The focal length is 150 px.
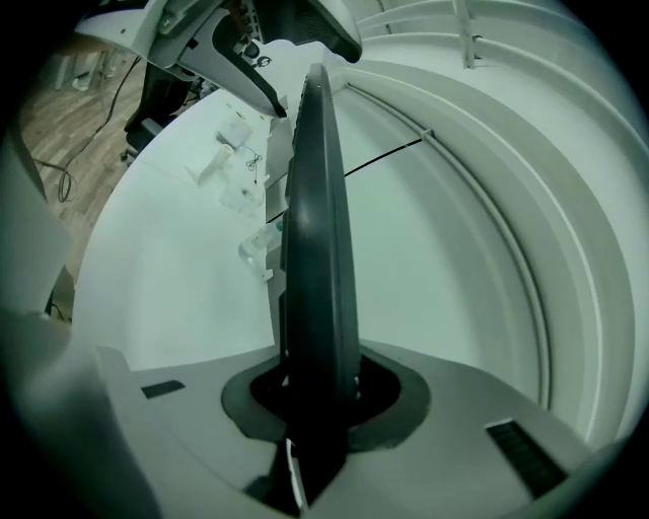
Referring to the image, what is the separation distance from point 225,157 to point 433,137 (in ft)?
3.568

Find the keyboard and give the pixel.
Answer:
[317, 233]

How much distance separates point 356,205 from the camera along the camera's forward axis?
80.3 cm

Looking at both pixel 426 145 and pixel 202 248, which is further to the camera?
pixel 426 145

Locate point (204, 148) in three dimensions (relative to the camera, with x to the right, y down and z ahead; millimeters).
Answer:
(-537, -498, 479)

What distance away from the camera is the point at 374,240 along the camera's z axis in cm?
70.8

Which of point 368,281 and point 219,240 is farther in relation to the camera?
point 368,281

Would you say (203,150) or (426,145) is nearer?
(203,150)

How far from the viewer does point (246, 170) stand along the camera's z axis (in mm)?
687

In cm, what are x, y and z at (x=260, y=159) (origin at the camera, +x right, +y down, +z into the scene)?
(-40.5, -62.5, 80.3)

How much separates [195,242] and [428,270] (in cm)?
86.4

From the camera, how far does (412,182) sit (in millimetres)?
684

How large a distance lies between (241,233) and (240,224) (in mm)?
42

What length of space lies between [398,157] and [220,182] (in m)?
0.942

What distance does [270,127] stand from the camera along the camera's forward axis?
104.6 centimetres

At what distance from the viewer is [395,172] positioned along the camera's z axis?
739 mm

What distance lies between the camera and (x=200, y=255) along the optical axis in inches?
15.91

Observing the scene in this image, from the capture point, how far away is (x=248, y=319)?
0.496 m
